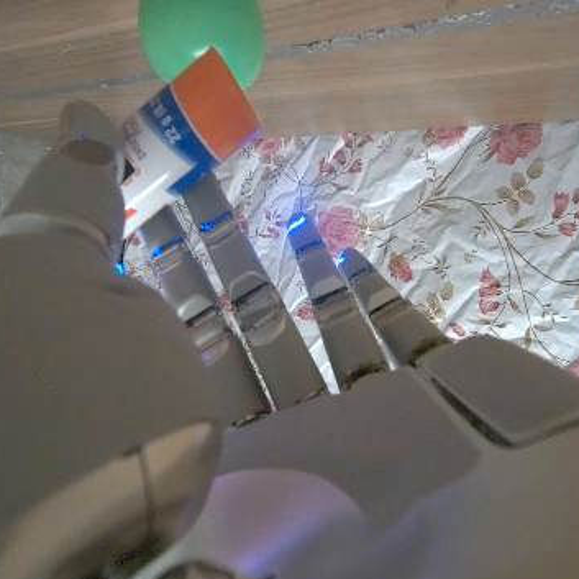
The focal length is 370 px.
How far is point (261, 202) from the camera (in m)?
0.653
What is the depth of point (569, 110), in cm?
42.7
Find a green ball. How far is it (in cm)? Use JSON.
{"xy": [184, 25], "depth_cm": 18.4}
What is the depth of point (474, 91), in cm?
38.7
